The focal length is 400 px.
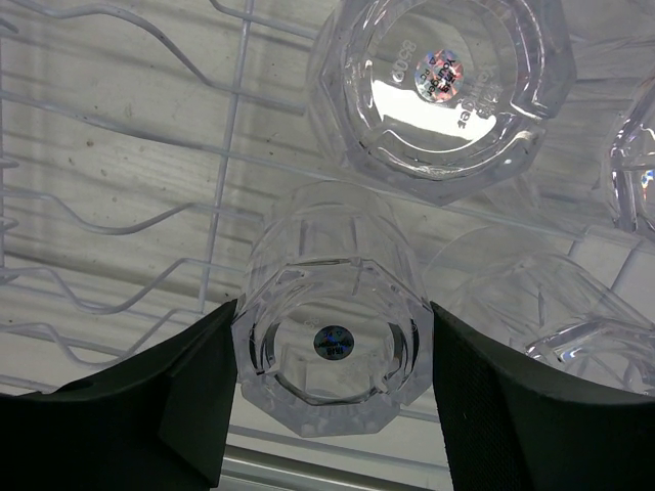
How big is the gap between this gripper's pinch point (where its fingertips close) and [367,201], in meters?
0.086

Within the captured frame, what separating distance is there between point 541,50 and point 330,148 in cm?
12.9

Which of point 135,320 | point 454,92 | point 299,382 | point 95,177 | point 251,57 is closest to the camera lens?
point 454,92

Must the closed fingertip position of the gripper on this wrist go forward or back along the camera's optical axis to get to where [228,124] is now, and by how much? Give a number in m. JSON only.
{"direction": "forward", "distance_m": 0.062}

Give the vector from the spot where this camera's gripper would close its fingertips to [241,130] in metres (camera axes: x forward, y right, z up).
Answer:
(0.063, -0.049, 0.082)

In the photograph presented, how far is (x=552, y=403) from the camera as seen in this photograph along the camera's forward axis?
65mm

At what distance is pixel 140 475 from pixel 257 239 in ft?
0.545

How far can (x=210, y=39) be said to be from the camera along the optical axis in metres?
0.197

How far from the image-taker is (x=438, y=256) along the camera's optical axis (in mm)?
237

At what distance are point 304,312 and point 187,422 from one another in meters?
0.044

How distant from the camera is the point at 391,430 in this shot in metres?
0.283

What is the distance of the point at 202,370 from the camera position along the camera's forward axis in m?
0.103

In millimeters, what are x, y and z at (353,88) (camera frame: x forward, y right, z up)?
(102, 5, 41)

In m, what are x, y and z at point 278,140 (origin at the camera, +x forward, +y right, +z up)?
(0.214, -0.030, 0.059)

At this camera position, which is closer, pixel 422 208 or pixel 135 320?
pixel 422 208

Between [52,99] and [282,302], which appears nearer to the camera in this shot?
[282,302]

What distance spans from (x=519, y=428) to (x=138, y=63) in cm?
22.4

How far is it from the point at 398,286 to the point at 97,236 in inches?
7.62

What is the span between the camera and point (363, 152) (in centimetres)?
10.7

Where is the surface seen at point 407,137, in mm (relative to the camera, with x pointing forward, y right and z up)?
(107, 19, 31)

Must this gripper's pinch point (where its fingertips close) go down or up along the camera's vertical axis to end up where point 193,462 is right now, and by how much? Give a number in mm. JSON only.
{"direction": "down", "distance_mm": 34}

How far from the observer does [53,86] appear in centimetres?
20.5

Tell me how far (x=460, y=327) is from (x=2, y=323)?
0.928 ft

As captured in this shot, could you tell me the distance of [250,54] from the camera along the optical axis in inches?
7.87

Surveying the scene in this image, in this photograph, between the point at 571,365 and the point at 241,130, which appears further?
the point at 241,130

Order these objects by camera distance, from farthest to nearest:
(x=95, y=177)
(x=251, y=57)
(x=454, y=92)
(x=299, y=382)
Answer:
(x=95, y=177) → (x=251, y=57) → (x=299, y=382) → (x=454, y=92)

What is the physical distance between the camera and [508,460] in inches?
3.21
